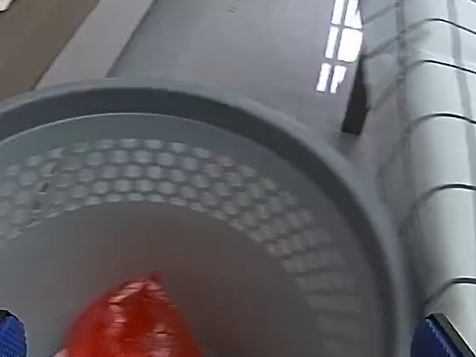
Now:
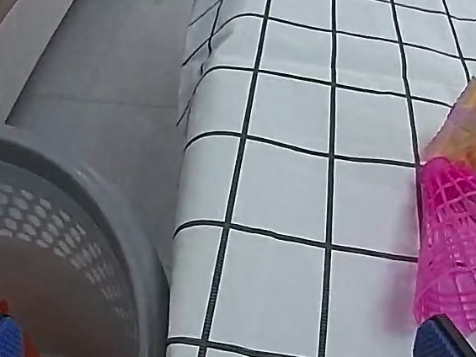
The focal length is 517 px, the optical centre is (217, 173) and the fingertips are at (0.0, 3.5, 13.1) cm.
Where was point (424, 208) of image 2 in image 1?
out of view
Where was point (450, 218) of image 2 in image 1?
out of view
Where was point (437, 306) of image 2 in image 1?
out of view
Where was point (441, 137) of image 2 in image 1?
out of view
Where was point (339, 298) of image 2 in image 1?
out of view
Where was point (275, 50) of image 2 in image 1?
[468, 52]
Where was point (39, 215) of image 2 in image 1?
[230, 184]
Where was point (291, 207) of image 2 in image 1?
out of view
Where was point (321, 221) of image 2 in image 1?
out of view
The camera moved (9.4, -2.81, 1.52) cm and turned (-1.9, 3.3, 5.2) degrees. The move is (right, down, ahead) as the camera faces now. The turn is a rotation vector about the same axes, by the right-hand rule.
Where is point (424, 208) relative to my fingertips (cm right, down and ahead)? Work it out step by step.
In image 1: out of view, so can't triangulate
Estimated depth: about 19.8 cm
Right of the camera: about 8.4 cm
Down from the camera: about 1.4 cm
Offset = (right, down, depth) - fingertips = (8.4, 1.4, 19.8) - (0.0, 3.5, 13.1) = (8.4, -2.1, 6.7) cm
Between the fingers? no
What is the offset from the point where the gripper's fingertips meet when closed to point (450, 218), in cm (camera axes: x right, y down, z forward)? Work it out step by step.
In image 1: out of view, so can't triangulate
Estimated depth: about 18.2 cm
Right of the camera: about 8.8 cm
Down from the camera: about 1.7 cm
Offset = (right, down, depth) - fingertips = (8.8, 1.7, 18.2) - (0.0, 3.5, 13.1) = (8.8, -1.8, 5.1) cm
Between the fingers? no
